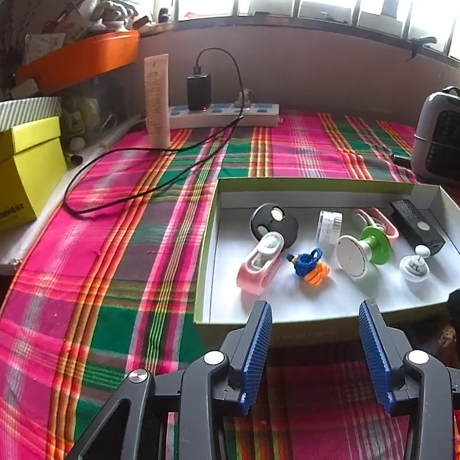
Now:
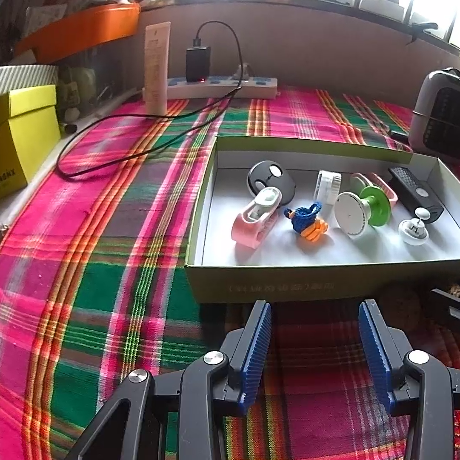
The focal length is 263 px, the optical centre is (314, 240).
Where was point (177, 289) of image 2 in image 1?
[187, 333]
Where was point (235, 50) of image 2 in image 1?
[235, 76]
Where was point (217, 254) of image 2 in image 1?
[223, 302]
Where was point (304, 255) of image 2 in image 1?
[307, 300]
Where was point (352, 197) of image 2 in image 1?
[353, 241]
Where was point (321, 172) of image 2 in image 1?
[323, 214]
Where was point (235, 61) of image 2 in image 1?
[236, 88]
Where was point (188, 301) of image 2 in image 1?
[198, 346]
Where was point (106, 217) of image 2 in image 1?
[116, 259]
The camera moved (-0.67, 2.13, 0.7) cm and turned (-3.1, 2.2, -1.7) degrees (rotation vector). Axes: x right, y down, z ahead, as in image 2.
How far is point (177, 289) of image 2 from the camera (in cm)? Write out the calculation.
Same point in image 1: (187, 333)
Lens distortion: too large to triangulate
Estimated depth ≈ 14.5 cm
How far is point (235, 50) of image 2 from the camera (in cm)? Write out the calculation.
Same point in image 1: (235, 76)
Lens distortion: too large to triangulate
Estimated depth ≈ 45.3 cm
